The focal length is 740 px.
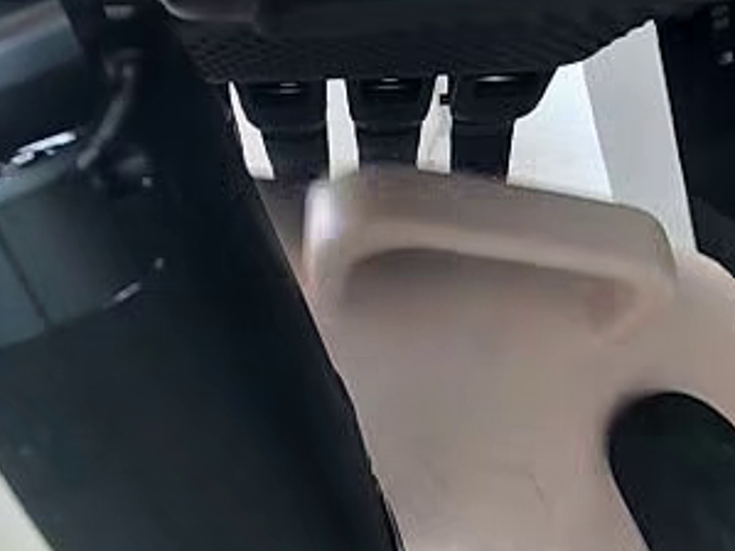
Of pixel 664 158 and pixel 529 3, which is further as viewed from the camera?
pixel 664 158

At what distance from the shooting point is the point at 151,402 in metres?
0.068

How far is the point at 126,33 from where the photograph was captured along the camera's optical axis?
5.7cm

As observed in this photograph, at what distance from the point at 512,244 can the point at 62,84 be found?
0.310 ft

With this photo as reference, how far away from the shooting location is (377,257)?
0.134m

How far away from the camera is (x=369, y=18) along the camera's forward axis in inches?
2.34

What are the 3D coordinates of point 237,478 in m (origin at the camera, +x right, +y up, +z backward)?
(-0.013, -0.021, -0.076)

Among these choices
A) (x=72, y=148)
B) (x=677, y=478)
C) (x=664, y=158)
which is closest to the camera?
(x=72, y=148)

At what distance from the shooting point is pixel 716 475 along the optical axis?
129 mm

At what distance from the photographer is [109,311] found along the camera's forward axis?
0.061 m

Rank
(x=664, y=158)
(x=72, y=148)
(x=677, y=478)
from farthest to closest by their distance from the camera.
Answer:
1. (x=664, y=158)
2. (x=677, y=478)
3. (x=72, y=148)

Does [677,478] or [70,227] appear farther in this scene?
[677,478]

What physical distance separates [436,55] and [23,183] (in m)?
0.050

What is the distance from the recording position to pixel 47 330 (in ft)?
0.198

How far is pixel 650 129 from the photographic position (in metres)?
0.414

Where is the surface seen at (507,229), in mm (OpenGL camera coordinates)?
(25, 8, -135)

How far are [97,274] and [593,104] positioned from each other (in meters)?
0.381

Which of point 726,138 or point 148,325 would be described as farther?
point 726,138

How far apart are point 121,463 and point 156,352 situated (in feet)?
0.039

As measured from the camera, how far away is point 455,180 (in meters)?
0.139

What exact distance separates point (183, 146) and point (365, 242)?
2.86 inches

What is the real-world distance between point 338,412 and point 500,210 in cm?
6.3

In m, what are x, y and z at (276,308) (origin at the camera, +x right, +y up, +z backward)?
(-0.009, -0.003, -0.073)
